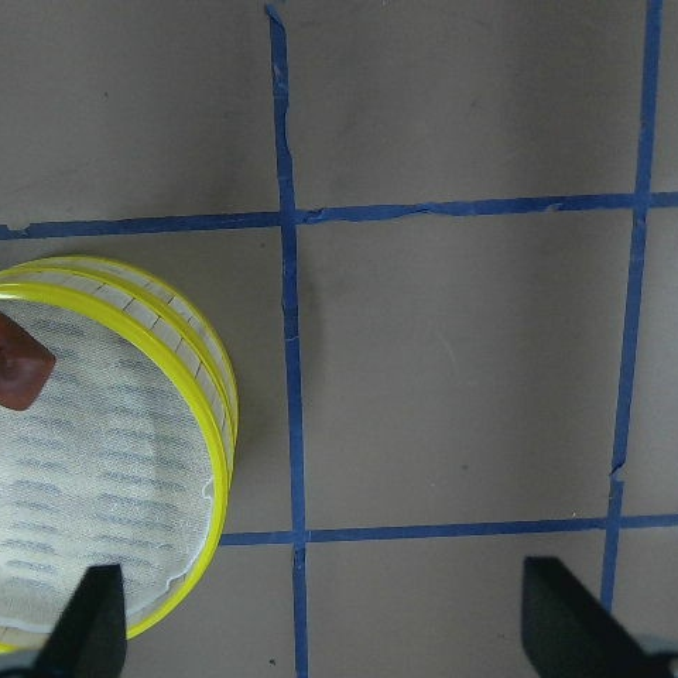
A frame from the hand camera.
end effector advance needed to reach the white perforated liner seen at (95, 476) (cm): 23.0
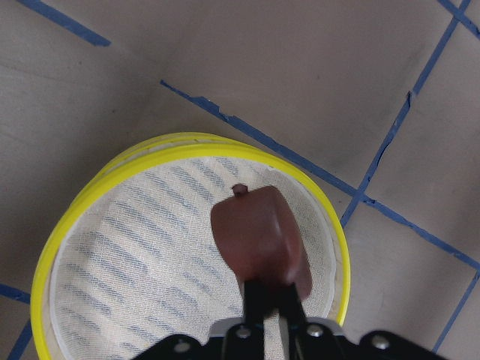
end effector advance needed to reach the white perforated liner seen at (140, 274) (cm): 9.6
